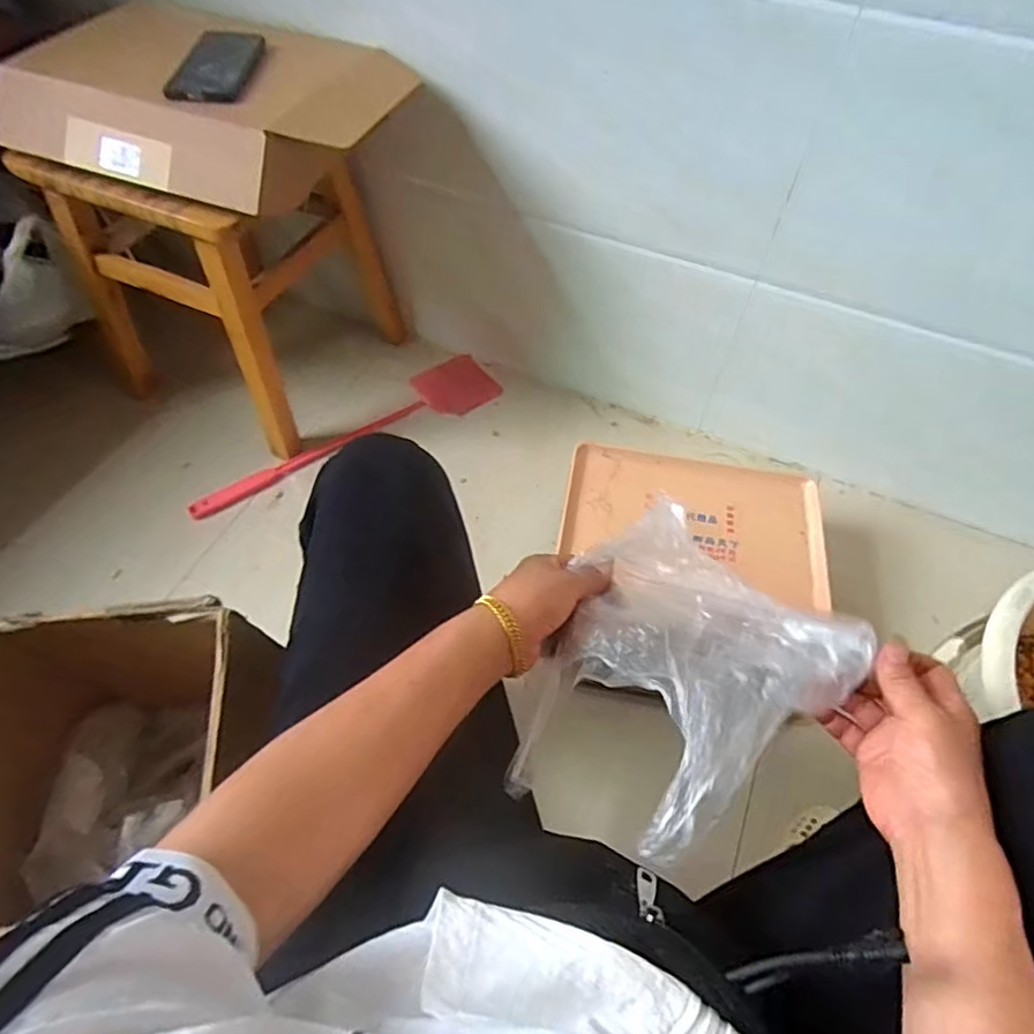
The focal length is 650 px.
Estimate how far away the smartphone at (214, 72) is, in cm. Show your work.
Edge pixels: (164, 96), (264, 38)
Actual span across the line of sight ≈ 13.6 cm
Span in pixels = sqrt((264 - 164)^2 + (96 - 38)^2) = 116 px
Distance = focal length * actual span / span in pixels = 650 * 13.6 / 116 = 76.2 cm
